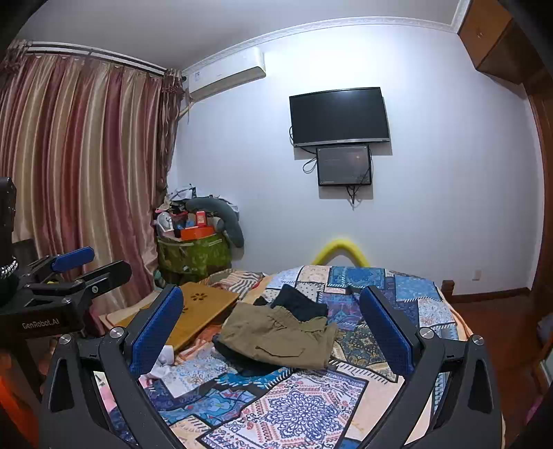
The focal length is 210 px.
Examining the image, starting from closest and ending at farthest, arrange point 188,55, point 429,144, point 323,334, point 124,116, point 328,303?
point 323,334, point 328,303, point 429,144, point 124,116, point 188,55

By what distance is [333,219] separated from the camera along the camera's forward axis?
1606 millimetres

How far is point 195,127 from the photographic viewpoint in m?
1.997

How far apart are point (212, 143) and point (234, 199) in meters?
0.627

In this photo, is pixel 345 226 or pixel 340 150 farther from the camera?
pixel 345 226

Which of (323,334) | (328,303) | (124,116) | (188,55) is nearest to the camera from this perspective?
(323,334)

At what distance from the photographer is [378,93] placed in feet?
3.922

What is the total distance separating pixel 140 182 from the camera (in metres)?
1.712

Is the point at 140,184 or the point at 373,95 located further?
the point at 140,184

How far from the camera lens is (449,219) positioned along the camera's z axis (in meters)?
1.208

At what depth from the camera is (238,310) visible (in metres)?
0.641

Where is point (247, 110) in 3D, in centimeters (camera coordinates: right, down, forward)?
(-20.3, -107.8, 172.3)

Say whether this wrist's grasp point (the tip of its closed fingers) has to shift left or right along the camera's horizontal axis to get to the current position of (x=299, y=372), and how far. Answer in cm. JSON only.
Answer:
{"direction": "right", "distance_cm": 6.5}

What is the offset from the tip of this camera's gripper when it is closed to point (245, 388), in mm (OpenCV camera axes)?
(-50, 276, 201)

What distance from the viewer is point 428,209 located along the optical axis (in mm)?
1275

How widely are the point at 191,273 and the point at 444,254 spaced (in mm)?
2083

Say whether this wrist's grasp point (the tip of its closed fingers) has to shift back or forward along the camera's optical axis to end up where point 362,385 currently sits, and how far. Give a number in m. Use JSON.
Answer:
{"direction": "forward", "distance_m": 0.215}

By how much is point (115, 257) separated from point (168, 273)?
2.065ft

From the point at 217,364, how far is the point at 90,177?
1.663 m

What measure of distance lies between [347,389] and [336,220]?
1366 mm

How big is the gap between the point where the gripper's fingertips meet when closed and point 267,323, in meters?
0.484

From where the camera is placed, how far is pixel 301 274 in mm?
950

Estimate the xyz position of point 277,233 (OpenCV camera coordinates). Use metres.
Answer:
(0.057, 0.039, 1.824)

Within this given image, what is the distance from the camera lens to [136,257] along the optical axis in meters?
1.569

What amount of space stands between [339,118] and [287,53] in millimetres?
860

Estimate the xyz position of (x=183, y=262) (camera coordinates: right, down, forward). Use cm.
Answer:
(-73.4, 28.2, 169.7)

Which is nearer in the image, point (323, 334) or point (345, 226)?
point (323, 334)
